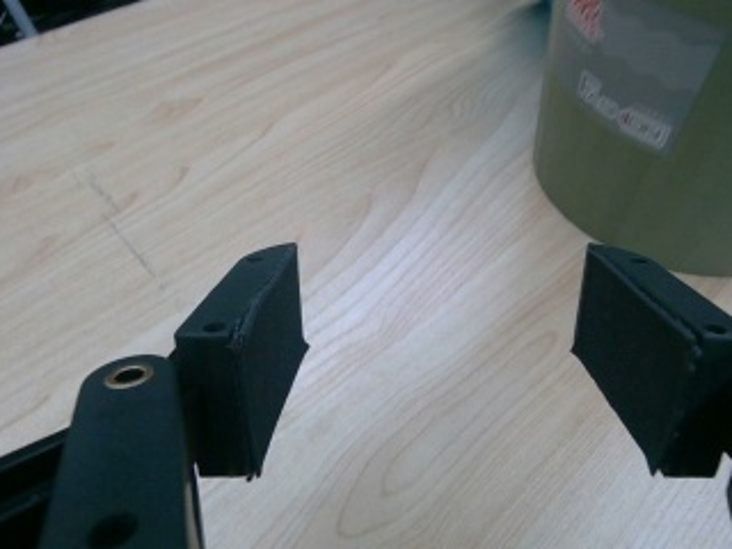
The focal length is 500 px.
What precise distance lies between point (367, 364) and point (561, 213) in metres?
0.140

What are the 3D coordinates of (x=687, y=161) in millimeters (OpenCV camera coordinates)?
(132, -47, 194)

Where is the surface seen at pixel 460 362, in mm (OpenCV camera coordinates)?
(43, 39, 220)

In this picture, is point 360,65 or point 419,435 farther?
point 360,65

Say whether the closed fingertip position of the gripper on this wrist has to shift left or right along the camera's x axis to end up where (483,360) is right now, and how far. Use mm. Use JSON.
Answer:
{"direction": "right", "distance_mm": 35}

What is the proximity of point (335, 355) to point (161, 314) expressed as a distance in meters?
0.089

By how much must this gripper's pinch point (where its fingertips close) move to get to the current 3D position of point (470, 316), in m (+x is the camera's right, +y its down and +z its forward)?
(0.032, 0.018, 0.124)

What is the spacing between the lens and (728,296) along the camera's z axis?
9.12 inches

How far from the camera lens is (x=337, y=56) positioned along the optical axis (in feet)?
1.285

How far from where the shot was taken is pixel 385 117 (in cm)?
33.7

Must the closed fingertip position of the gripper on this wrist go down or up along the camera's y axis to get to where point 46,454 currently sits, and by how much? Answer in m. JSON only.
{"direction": "down", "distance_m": 0.021}

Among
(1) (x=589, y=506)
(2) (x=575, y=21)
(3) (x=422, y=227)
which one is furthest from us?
(3) (x=422, y=227)

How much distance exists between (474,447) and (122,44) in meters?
0.417

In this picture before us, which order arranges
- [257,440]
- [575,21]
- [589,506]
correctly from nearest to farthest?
1. [257,440]
2. [589,506]
3. [575,21]

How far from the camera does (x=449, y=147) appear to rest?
1.029ft

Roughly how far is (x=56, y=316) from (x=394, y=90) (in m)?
0.253

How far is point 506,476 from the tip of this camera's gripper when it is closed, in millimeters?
115

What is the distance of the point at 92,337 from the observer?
0.789 feet

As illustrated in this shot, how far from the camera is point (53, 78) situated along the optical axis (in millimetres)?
389

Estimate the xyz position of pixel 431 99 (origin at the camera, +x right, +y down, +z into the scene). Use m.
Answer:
(0.046, -0.124, 0.349)

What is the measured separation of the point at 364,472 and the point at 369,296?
0.084 meters

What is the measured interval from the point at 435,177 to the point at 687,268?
0.145 m

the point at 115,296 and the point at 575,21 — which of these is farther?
the point at 115,296

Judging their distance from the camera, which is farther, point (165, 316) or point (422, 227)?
point (422, 227)

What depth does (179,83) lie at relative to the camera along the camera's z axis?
377mm

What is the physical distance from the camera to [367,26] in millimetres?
420

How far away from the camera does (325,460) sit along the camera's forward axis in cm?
19.8
